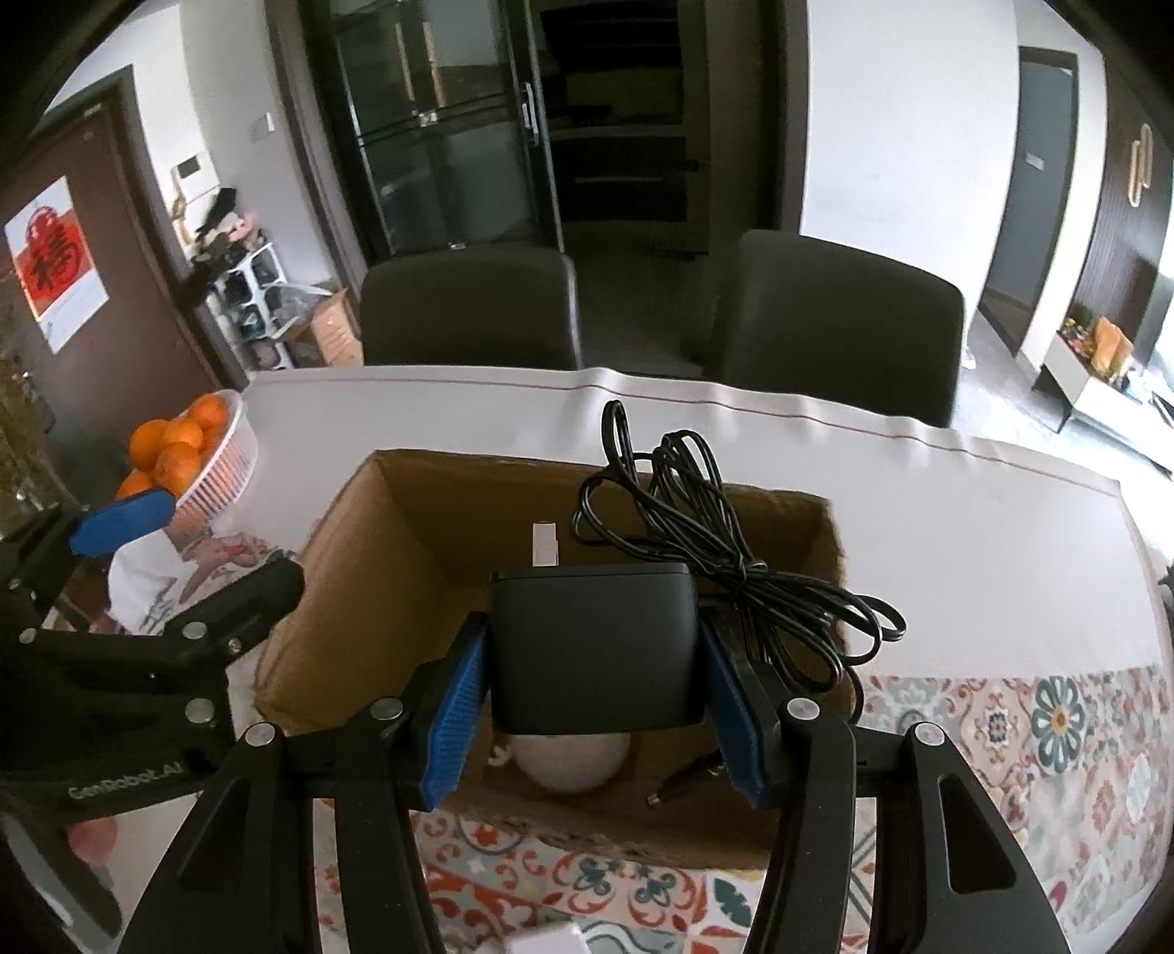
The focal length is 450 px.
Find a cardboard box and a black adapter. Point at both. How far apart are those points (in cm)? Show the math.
Cardboard box: pixel (405, 551), depth ≈ 27.1 cm
Black adapter: pixel (588, 647), depth ≈ 10.1 cm
Gap in the image plane ≈ 11.9 cm
Depth gap = 27.1 - 10.1 = 17.0 cm
Total distance = sqrt(gap in the image plane^2 + depth gap^2) = sqrt(11.9^2 + 17.0^2) = 20.8 cm
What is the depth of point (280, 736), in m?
0.060
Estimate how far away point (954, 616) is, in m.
0.278
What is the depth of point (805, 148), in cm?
75.3
